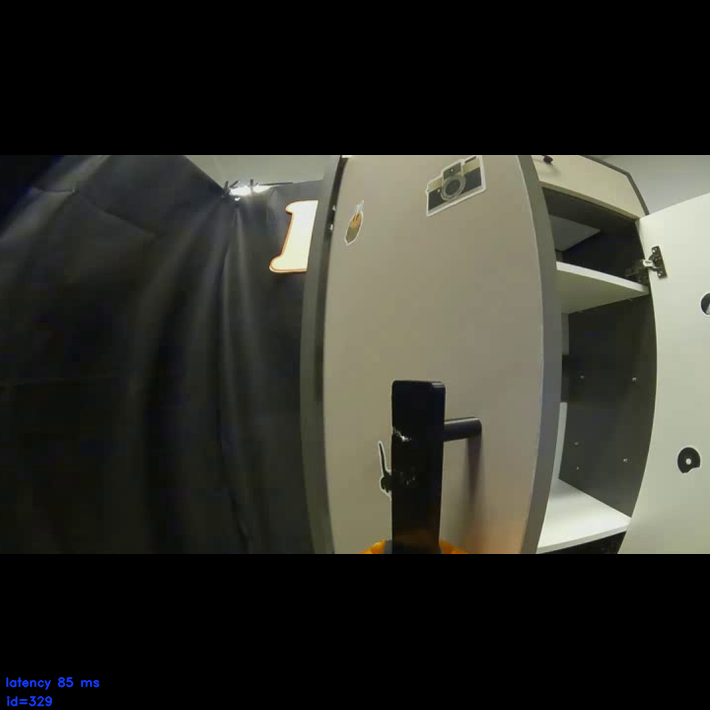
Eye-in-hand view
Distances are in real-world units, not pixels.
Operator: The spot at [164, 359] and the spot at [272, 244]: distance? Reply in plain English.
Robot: Around 50.1 cm, point to point.
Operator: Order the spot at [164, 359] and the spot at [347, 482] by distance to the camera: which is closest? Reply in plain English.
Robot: Pretty sure it's the spot at [347, 482].
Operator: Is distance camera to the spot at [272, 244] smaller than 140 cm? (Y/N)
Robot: Y
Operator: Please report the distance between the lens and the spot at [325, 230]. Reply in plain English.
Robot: Roughly 32.0 cm from the viewpoint.
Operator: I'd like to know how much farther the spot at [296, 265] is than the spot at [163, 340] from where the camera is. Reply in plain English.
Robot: Something like 24.3 cm.
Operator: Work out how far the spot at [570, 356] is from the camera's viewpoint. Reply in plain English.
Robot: Maybe 56.4 cm.
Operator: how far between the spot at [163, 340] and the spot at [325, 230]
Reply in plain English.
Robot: Straight line: 51.8 cm.
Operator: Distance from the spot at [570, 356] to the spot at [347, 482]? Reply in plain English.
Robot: Around 57.8 cm.
